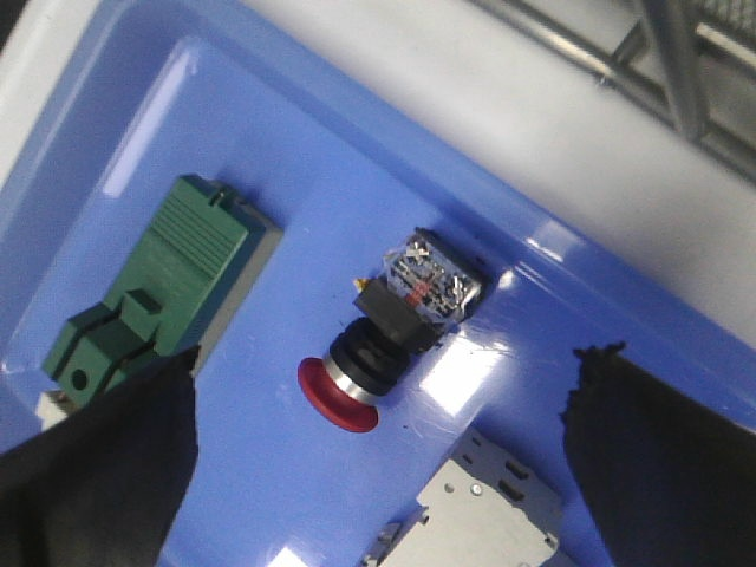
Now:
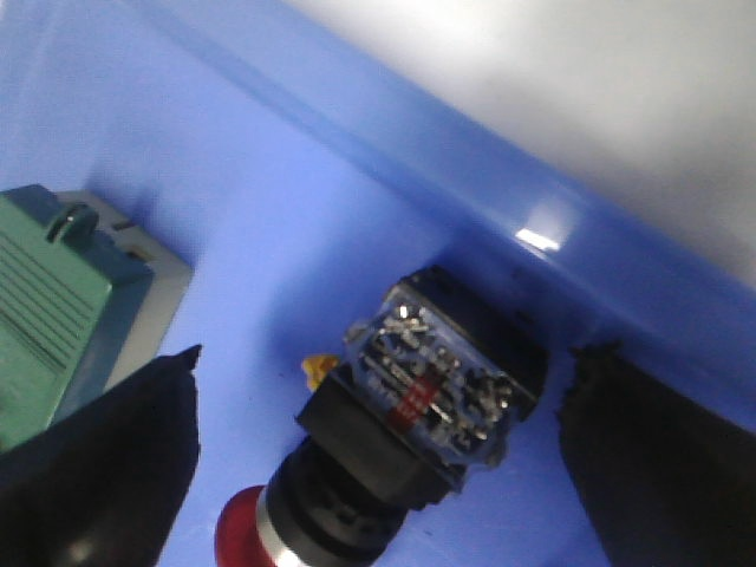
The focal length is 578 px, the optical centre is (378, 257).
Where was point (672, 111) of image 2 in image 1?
[560, 151]
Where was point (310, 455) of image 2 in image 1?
[357, 325]
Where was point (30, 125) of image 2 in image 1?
[179, 139]
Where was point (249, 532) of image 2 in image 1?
[320, 371]
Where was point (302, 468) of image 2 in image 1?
[354, 332]
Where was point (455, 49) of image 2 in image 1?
[447, 111]
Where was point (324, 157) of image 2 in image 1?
[369, 167]
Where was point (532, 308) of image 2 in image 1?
[483, 254]
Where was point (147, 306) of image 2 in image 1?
[258, 248]
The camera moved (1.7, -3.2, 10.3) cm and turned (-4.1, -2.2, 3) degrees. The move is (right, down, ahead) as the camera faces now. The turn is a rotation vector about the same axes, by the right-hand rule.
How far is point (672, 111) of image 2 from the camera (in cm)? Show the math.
Same point in image 1: (560, 151)
Lens distortion: small
With the camera's turn undone = (560, 151) rotated by (4.1, 2.2, -3) degrees = (581, 96)
Parallax in x = 581 - 672 = -91 px
Pixels from centre = 581 - 378 = 203 px
Depth = (focal length * move right - pixels from centre * move ahead) / parallax = (578 * 1.7 - 203 * 10.3) / (-91) = (982.6 - 2090.9) / (-91) = -1108.3 / (-91) = 12.2 cm
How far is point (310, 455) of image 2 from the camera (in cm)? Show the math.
Same point in image 1: (357, 325)
Lens distortion: small
With the camera's turn undone = (357, 325) rotated by (4.1, 2.2, -3) degrees = (382, 284)
Parallax in y = 284 - 455 = -171 px
Pixels from centre = 284 - 257 = 27 px
Depth = (focal length * move down - pixels from centre * move ahead) / parallax = (578 * (-3.2) - 27 * 10.3) / (-171) = (-1849.6 - 278.1) / (-171) = -2127.7 / (-171) = 12.4 cm
